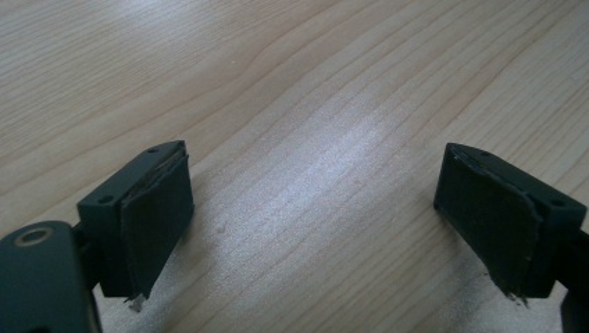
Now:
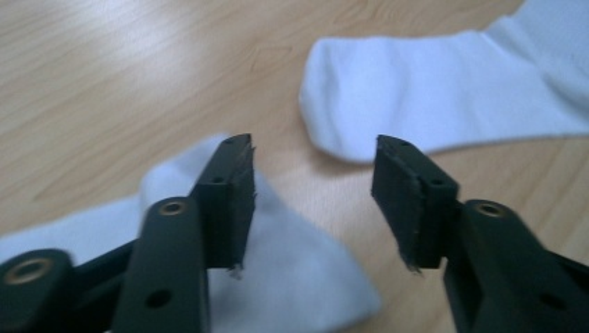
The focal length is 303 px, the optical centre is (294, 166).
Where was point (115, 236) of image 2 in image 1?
out of view
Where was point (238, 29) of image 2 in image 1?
out of view
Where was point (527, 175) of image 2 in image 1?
out of view
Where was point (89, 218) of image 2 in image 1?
out of view
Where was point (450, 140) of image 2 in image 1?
out of view
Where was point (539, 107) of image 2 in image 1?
out of view
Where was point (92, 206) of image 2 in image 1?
out of view
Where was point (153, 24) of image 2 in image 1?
out of view
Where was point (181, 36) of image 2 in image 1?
out of view
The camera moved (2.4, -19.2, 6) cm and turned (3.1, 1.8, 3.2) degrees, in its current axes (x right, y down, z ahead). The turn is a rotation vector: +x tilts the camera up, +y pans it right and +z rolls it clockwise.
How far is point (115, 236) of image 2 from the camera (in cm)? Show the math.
In image 1: out of view, so can't triangulate
Depth by eye ≈ 13.2 cm
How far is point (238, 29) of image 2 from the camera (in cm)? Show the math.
In image 1: out of view, so can't triangulate
Depth by eye ≈ 19.6 cm
